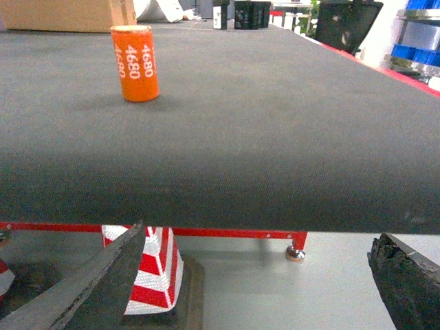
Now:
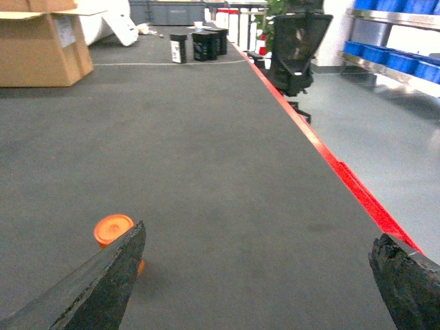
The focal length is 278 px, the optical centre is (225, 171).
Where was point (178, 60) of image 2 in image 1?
[218, 26]
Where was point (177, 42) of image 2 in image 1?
[219, 8]
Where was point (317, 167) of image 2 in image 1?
[358, 69]
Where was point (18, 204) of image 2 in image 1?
[47, 68]
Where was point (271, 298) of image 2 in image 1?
[298, 118]
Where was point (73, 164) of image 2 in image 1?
[104, 58]
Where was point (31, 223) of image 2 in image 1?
[55, 75]
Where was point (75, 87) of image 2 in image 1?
hidden
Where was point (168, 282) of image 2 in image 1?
[182, 103]
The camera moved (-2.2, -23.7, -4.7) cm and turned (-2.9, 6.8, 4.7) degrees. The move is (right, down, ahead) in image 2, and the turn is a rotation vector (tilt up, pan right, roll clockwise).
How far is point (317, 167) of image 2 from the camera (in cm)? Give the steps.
Same point in image 1: (358, 69)
Lens distortion: small
Corrected for the turn = (358, 69) rotated by (2.9, -6.8, -4.7) degrees = (313, 49)
Disparity in y = 49 - 167 = -118 px
Pixels from centre = 49 - 171 = -122 px
Depth = (focal length * move down - pixels from centre * move ahead) / disparity = (278 * (-23.7) - (-122) * (-4.7)) / (-118) = (-6588.6 - 573.4) / (-118) = -7162 / (-118) = 60.7 cm
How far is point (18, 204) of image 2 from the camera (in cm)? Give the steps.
Same point in image 1: (47, 68)
Lens distortion: small
Corrected for the turn = (47, 68) rotated by (2.9, -6.8, -4.7) degrees = (-18, 59)
Disparity in y = 59 - 204 = -145 px
Pixels from centre = 59 - 171 = -112 px
Depth = (focal length * move down - pixels from centre * move ahead) / disparity = (278 * (-23.7) - (-112) * (-4.7)) / (-145) = (-6588.6 - 526.4) / (-145) = -7115 / (-145) = 49.1 cm
